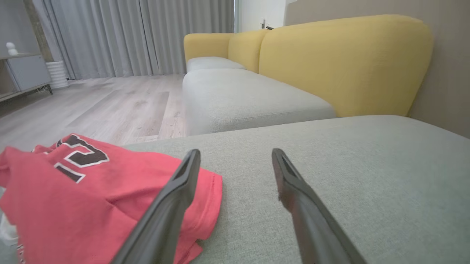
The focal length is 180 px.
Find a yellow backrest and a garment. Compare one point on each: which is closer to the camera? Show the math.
Yellow backrest: at (354, 59), depth ≈ 69.5 cm
Garment: at (83, 185), depth ≈ 15.9 cm
Depths: 15.9 < 69.5
Closer to the camera: garment
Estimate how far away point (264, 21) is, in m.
2.096
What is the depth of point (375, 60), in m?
0.634
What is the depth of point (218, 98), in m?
0.764
